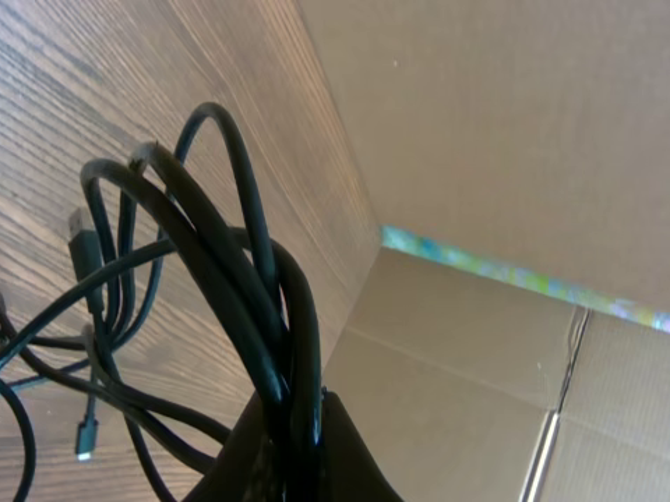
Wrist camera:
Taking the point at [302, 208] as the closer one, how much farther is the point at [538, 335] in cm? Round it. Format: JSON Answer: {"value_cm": 22}
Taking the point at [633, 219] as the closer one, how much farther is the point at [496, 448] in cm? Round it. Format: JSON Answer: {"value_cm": 20}
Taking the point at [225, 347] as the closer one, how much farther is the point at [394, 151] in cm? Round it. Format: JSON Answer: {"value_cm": 13}
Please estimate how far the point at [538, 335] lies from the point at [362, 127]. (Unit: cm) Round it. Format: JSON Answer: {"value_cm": 54}
